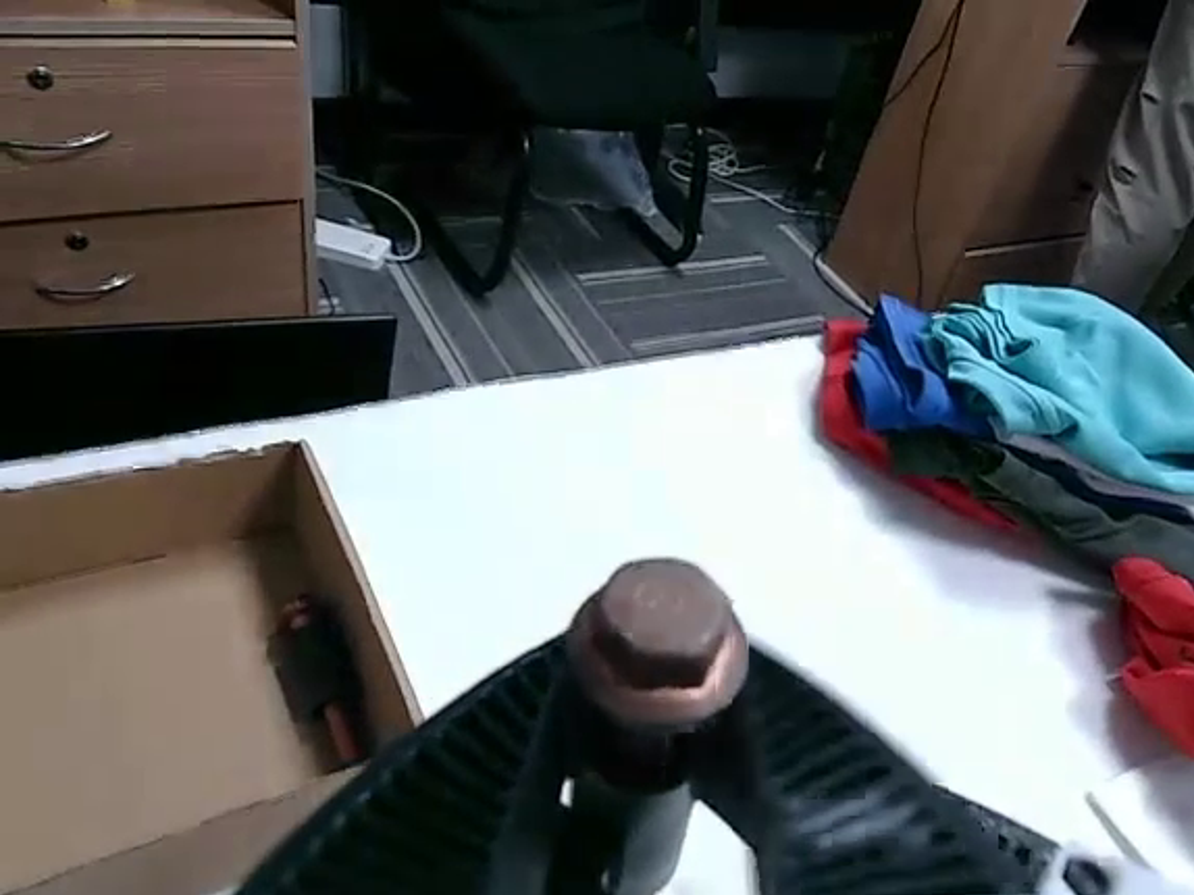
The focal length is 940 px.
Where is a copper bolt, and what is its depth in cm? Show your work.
Position in the image: (658, 650)
Opposite edges: (601, 589), (720, 709)
Apparent span = √((720 - 601)² + (709 - 589)²) = 169 px
Actual span ≈ 2.0 cm
Depth = focal length × actual span / apparent span = 940 × 2.0 / 169 = 11.1 cm
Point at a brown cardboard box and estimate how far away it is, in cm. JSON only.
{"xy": [159, 764], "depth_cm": 31.1}
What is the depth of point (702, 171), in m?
1.65
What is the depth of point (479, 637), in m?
0.37
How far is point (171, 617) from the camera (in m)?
0.34
